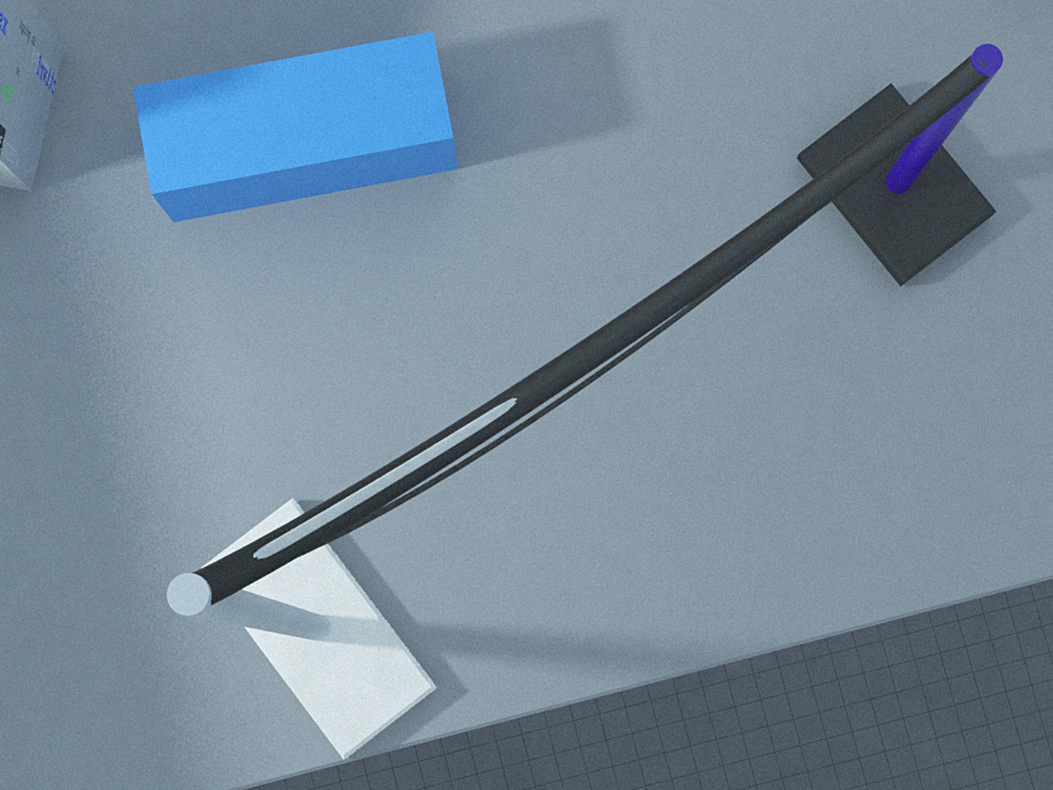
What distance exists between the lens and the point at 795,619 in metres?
1.138

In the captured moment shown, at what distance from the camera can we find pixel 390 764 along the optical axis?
6.395 ft

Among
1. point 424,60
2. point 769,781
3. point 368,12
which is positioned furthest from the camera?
point 769,781

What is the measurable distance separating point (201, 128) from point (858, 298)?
0.372m

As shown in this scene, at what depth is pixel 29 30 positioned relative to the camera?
1111 millimetres

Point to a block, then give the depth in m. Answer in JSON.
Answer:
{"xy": [296, 127], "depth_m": 1.106}

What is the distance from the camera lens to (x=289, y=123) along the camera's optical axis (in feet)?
3.630

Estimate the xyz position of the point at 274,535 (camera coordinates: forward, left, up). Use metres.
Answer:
(0.746, 0.090, -0.050)

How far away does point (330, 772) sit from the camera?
1.948 meters

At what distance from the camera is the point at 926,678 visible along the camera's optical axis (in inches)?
77.12

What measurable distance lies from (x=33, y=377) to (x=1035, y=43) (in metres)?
0.592

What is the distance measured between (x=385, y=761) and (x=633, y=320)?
1141 millimetres

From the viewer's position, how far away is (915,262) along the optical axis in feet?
3.771

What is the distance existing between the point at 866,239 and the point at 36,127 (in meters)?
0.464

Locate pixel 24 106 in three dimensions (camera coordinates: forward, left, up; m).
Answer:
(1.127, 0.271, 0.155)

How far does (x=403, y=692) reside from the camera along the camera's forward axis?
111.8cm

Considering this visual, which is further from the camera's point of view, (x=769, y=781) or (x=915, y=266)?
(x=769, y=781)

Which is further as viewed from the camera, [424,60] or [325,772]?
[325,772]
